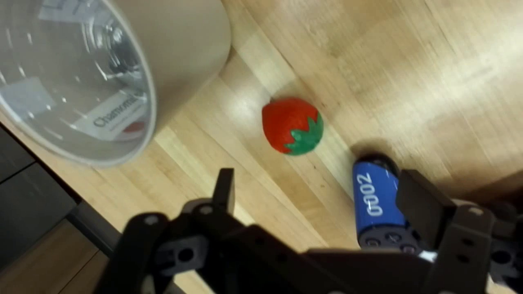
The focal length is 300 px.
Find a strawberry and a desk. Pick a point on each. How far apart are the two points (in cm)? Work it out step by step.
Strawberry: pixel (290, 124), depth ≈ 21.0 cm
Desk: pixel (429, 90), depth ≈ 20.8 cm
Offset across the image ≈ 9.9 cm
Depth offset = 21.0 - 20.8 = 0.2 cm
Straight-line distance = √(offset across the image² + depth offset²) = √(9.9² + 0.2²) = 9.9 cm
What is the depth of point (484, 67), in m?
0.192
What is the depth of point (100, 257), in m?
2.392
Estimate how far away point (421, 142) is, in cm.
22.9
